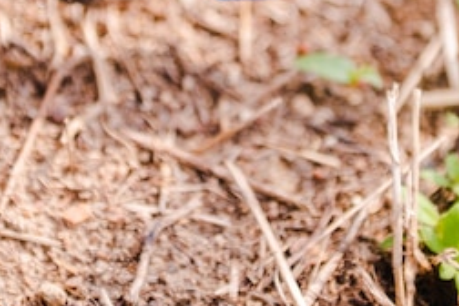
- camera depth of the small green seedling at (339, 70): 316 mm
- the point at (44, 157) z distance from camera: 306 mm
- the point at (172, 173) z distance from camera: 307 mm
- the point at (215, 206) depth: 302 mm
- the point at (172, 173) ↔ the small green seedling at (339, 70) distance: 43 mm
